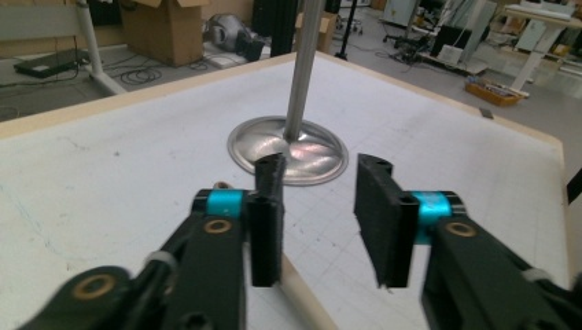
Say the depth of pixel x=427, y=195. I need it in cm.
8.0 cm
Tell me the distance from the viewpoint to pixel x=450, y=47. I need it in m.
3.148 m
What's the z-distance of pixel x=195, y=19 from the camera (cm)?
211.5 cm
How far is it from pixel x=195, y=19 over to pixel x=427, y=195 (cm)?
239.7 cm
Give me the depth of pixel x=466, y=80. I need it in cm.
283.3 cm
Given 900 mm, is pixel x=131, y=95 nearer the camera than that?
Yes
